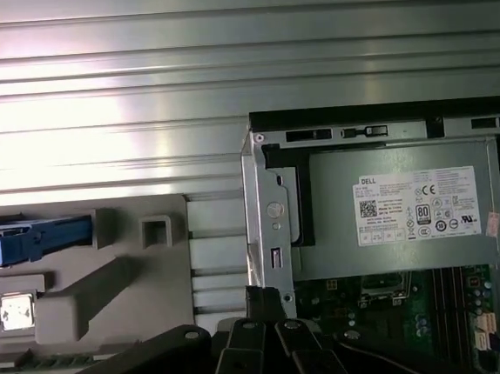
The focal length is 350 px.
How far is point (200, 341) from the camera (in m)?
0.101
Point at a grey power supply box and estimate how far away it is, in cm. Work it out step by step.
Pixel: (396, 210)
Opposite edges: (389, 147), (400, 269)
Size in pixels = sqrt((400 - 389)**2 + (269 - 147)**2) = 122 px
Actual size ~ 7.5 cm
Distance = focal length * actual size / size in pixels = 350 * 7.5 / 122 = 21.5 cm
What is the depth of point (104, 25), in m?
0.370
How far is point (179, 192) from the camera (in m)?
0.364
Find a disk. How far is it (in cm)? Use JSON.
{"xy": [23, 240], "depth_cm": 21.4}
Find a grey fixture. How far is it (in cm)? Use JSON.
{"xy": [92, 298], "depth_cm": 24.9}
